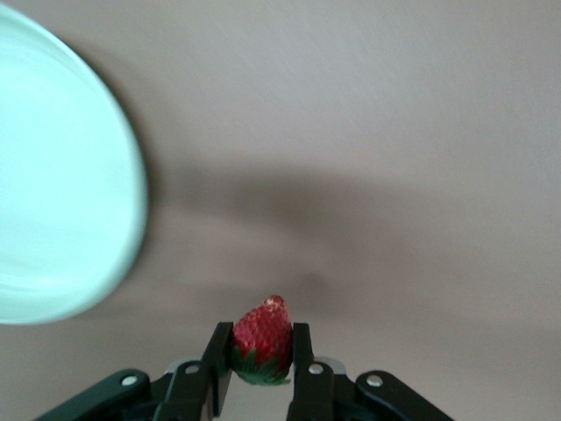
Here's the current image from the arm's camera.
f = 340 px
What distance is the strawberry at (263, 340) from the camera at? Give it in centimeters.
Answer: Close to 13.8 cm.
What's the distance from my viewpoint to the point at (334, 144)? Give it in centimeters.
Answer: The depth is 21.1 cm.
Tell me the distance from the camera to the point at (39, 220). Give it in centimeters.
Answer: Roughly 22.9 cm.
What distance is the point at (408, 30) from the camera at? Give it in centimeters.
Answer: It's about 19.3 cm away.
